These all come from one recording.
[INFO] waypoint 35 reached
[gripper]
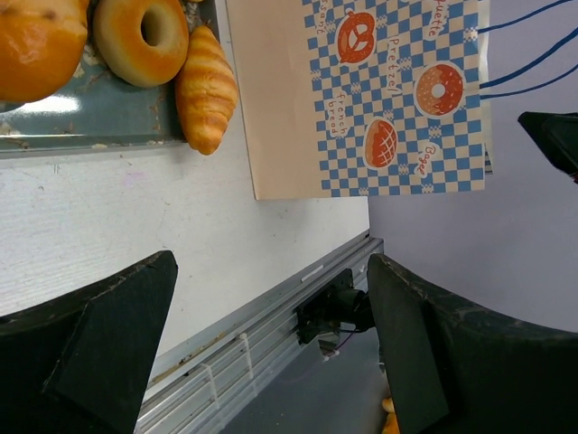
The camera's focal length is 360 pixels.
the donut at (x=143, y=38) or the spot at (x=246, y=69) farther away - The spot at (x=246, y=69).
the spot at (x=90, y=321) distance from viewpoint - 87 mm.
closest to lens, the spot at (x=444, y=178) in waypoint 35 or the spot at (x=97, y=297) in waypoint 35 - The spot at (x=97, y=297) in waypoint 35.
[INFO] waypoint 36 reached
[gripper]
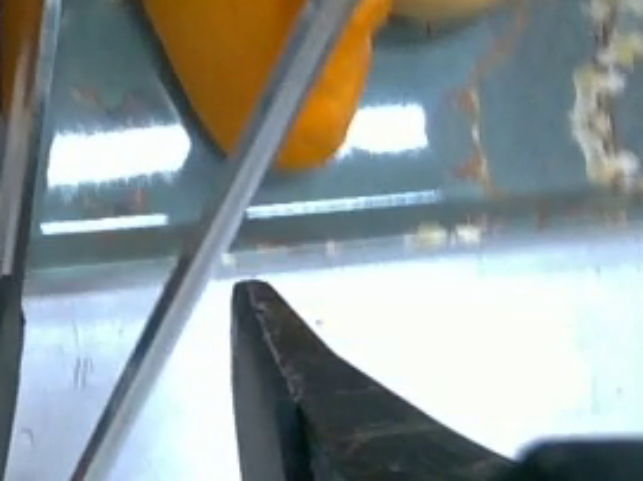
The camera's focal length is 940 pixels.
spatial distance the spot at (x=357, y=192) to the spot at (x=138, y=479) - 87 mm.
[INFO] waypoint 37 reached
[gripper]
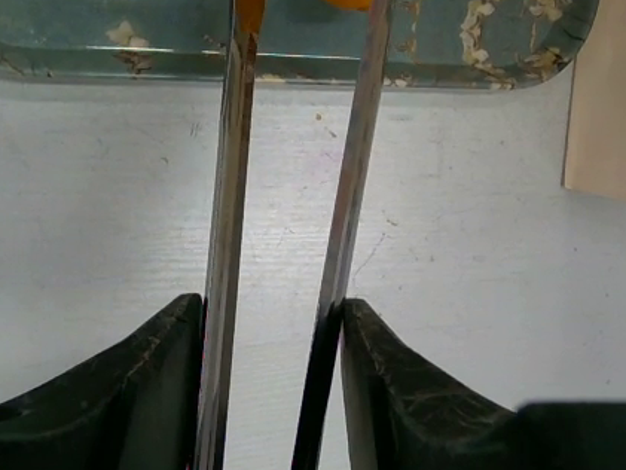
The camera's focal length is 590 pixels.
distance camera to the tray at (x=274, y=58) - 261 mm.
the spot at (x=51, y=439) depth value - 62 mm.
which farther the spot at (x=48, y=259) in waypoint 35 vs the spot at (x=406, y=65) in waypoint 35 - The spot at (x=406, y=65) in waypoint 35.
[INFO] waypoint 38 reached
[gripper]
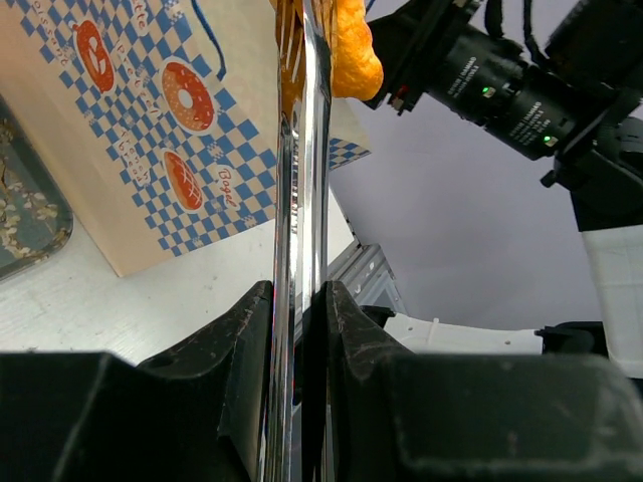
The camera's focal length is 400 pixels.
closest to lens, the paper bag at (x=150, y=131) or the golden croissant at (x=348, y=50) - The golden croissant.
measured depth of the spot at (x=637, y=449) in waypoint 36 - 37 mm.
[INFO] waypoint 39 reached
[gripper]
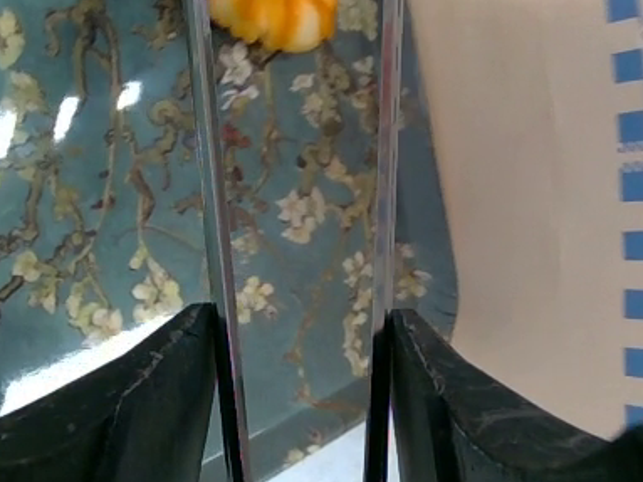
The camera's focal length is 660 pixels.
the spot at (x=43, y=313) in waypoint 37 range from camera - 261 mm.
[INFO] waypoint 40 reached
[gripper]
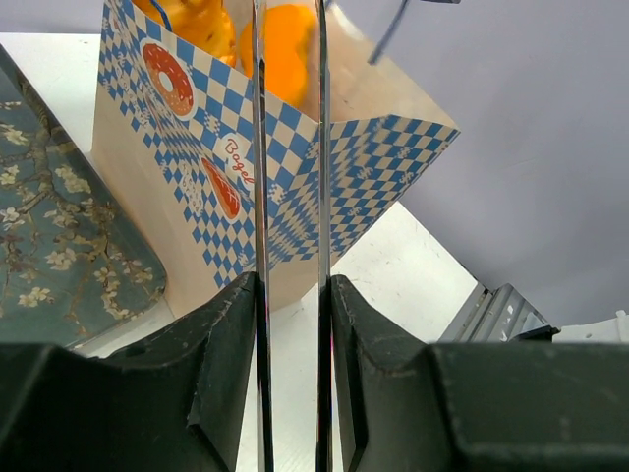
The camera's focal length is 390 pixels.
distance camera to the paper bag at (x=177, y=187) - 349 mm.
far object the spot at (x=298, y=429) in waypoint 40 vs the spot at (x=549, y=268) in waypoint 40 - The spot at (x=549, y=268) in waypoint 40.
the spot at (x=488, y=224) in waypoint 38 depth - 709 mm.
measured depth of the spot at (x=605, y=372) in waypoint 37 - 385 mm.
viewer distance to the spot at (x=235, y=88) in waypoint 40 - 211 mm.
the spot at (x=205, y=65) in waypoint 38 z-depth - 242 mm.
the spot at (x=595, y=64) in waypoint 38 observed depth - 251 mm.
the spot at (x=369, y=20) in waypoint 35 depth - 367 mm.
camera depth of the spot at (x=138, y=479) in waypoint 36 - 218 mm.
